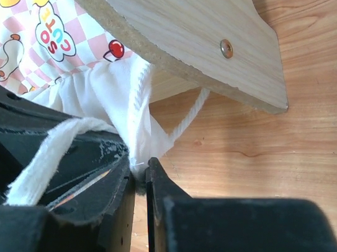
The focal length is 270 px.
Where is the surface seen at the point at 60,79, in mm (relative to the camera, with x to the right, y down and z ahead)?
(-96, -42, 232)

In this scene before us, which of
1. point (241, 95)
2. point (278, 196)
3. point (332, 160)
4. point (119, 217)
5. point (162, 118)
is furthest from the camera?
point (162, 118)

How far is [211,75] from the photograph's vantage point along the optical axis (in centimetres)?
14.7

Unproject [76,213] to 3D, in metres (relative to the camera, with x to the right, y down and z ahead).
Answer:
(-0.025, 0.024, 0.070)

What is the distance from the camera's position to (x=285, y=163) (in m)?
0.228

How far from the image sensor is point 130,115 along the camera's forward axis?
0.522 ft

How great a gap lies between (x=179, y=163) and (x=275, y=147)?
108 mm

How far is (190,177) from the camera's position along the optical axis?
0.957ft

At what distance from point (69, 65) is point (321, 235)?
0.692 ft

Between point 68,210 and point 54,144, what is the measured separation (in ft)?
0.240

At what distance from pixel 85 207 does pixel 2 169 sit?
0.101 meters

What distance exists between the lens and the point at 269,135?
0.240 meters

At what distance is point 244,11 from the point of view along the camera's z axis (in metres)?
0.200

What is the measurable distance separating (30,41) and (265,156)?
226mm

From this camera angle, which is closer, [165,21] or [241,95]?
[165,21]

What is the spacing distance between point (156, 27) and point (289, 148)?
0.164 meters

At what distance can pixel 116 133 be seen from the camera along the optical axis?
6.41 inches

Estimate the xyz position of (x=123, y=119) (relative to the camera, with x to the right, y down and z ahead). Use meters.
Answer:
(-0.028, -0.004, 0.163)

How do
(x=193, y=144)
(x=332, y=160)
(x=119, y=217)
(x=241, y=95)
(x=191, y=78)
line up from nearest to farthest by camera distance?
(x=119, y=217), (x=191, y=78), (x=241, y=95), (x=332, y=160), (x=193, y=144)

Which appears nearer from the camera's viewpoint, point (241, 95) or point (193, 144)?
point (241, 95)

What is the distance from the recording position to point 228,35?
0.172 metres

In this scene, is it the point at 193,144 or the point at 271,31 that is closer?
the point at 271,31

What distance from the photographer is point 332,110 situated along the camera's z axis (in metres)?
0.211
